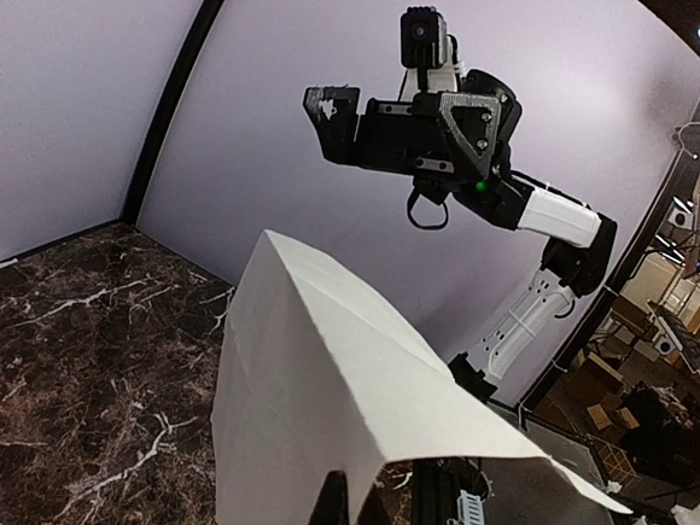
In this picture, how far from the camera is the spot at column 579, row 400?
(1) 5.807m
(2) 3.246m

2

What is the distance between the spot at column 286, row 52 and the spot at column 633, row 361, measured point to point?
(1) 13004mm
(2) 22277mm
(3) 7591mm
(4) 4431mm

4

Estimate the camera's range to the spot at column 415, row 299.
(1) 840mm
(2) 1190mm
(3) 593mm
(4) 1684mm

1

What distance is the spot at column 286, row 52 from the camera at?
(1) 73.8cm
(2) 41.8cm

1

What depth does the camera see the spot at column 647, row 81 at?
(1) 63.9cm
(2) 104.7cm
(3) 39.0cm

1

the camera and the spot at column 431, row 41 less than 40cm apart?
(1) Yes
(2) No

1

